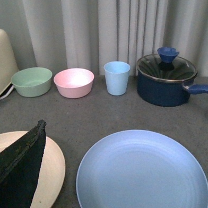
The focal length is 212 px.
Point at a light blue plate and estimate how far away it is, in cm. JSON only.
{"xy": [143, 171], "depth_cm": 39.3}
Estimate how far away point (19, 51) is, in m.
0.721
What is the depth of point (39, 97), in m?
0.603
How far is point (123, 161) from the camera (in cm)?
41.1
